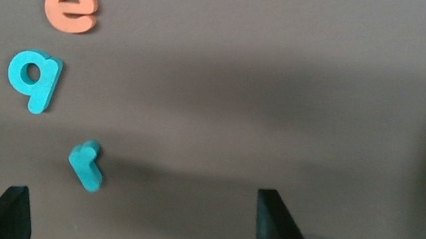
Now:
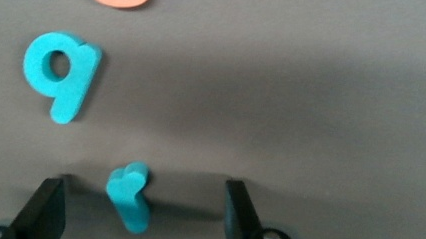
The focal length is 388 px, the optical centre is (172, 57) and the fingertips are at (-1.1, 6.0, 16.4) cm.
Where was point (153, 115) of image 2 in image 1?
[102, 106]
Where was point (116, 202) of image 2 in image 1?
[76, 168]
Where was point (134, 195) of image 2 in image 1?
[89, 164]
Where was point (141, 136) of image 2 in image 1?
[95, 122]
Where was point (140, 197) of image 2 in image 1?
[94, 164]
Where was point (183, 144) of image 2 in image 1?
[125, 126]
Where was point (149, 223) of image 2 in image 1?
[101, 183]
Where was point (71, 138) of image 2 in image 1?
[44, 123]
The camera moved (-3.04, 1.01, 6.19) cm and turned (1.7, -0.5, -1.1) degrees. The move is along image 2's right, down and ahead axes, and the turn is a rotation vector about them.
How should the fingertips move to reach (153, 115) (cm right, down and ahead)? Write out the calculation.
Same point in image 1: (102, 106)
Lens distortion: small
Corrected for the turn = (102, 106) rotated by (-1.7, 0.5, 1.1) degrees = (104, 116)
Disparity in x = 104 − 153 = -49 px
Pixels from centre = 104 − 172 = -68 px
Depth = (focal length × move right − pixels from centre × move ahead) / disparity = (388 × (-3.04) − (-68) × 6.19) / (-49) = (-1179.52 − (-420.92)) / (-49) = -758.6 / (-49) = 15.5 cm
Right of the camera = (x − centre x) × depth / focal length = (153 − 172) × 15.5 / 388 = -0.8 cm
Down from the camera = (y − centre y) × depth / focal length = (115 − 57) × 15.5 / 388 = 2.3 cm
From the fingertips = (right, down, depth) − fingertips = (-0.8, 2.3, 15.5) − (-1.1, 6.0, 16.4) = (0.3, -3.7, -0.9) cm
Between the fingers? no
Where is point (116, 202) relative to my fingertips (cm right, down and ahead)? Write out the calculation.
Same point in image 1: (76, 168)
Lens distortion: small
Corrected for the turn = (76, 168) rotated by (-1.7, 0.5, 1.1) degrees = (77, 178)
Disparity in x = 77 − 116 = -39 px
Pixels from centre = 77 − 172 = -95 px
Depth = (focal length × move right − pixels from centre × move ahead) / disparity = (388 × (-3.04) − (-95) × 6.19) / (-39) = (-1179.52 − (-588.05)) / (-39) = -591.47 / (-39) = 15.2 cm
Right of the camera = (x − centre x) × depth / focal length = (116 − 172) × 15.2 / 388 = -2.2 cm
Down from the camera = (y − centre y) × depth / focal length = (202 − 57) × 15.2 / 388 = 5.7 cm
From the fingertips = (right, down, depth) − fingertips = (-2.2, 5.7, 15.2) − (-1.1, 6.0, 16.4) = (-1.1, -0.3, -1.2) cm
Between the fingers? yes
